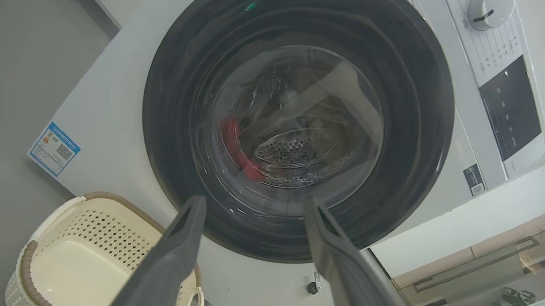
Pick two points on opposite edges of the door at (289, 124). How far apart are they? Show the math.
True size ≈ 41.9 cm
Edges: (142, 124), (453, 124)
Apparent size = 453 - 142 = 311 px
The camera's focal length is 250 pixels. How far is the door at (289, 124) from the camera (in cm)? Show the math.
Depth = focal length × true size / apparent size = 250 × 41.9 / 311 = 33.7 cm
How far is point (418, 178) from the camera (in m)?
0.36
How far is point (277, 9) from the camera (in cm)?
30.2
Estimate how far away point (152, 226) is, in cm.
44.7
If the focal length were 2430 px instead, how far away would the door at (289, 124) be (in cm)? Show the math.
Depth = focal length × true size / apparent size = 2430 × 41.9 / 311 = 327.4 cm
